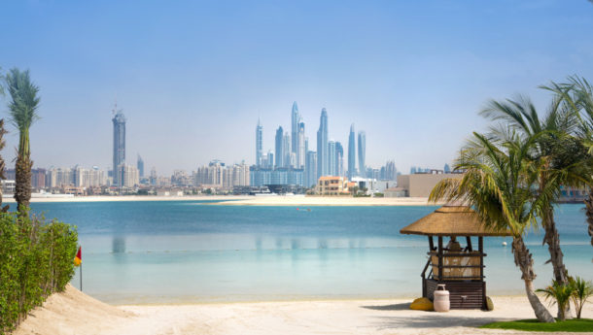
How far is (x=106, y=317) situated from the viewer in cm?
1223

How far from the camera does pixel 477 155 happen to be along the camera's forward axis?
11422 mm

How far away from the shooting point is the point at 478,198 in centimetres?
1123

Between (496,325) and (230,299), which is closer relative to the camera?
(496,325)

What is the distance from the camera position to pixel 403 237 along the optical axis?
2084 inches

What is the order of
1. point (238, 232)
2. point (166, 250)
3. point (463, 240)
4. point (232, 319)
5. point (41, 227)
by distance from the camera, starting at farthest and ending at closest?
point (238, 232), point (463, 240), point (166, 250), point (232, 319), point (41, 227)

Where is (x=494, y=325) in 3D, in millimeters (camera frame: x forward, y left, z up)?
(11617, -3889, -3115)

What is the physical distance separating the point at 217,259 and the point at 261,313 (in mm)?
15527

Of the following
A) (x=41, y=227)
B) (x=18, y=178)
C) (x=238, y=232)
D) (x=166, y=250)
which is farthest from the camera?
(x=238, y=232)

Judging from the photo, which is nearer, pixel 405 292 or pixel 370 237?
pixel 405 292

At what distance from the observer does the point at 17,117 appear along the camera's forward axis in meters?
20.9

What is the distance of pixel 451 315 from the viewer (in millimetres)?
13367

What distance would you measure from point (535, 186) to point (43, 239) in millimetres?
9800

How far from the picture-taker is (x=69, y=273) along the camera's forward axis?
1230 cm

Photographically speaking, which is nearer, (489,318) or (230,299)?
(489,318)

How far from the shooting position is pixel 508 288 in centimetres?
1950

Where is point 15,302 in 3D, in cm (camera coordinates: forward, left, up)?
(867, 413, -198)

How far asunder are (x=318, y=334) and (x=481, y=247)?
5.52 m

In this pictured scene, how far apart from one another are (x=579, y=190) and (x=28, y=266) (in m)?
10.5

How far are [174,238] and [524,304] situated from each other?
39789 mm

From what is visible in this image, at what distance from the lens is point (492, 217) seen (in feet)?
36.8

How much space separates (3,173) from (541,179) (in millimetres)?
14180

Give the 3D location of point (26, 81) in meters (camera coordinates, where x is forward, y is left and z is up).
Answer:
(21.17, 9.67, 3.10)
